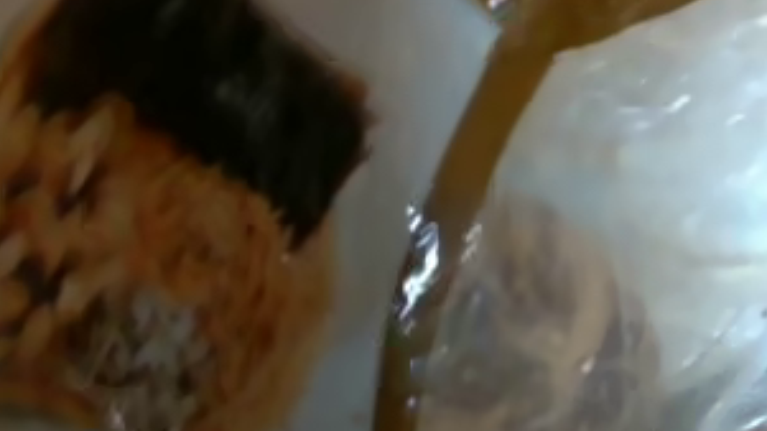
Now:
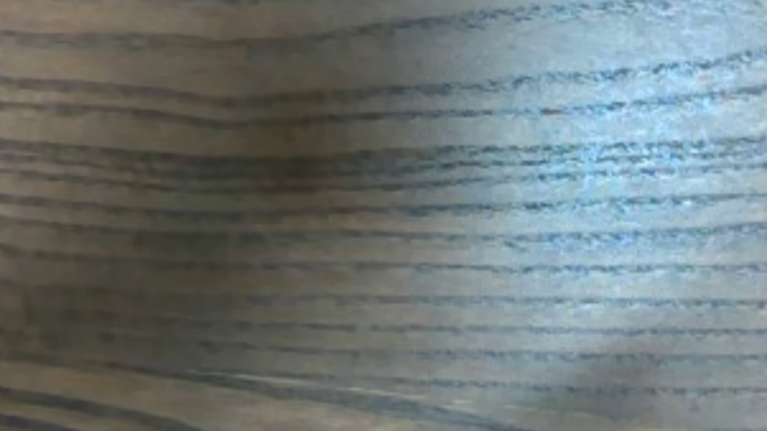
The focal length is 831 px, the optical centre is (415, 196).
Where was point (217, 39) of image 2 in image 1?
out of view
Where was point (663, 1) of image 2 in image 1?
out of view
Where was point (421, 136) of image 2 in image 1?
out of view
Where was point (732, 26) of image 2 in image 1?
out of view
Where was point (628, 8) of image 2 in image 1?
out of view
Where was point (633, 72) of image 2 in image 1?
out of view
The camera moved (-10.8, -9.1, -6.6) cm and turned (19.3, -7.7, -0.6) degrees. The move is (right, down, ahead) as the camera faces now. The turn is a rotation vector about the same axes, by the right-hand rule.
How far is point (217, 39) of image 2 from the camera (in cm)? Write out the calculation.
Match in image 1: out of view, so can't triangulate
Depth ≈ 14.9 cm
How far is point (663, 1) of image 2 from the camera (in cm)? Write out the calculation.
Match in image 1: out of view, so can't triangulate
Depth ≈ 14.8 cm
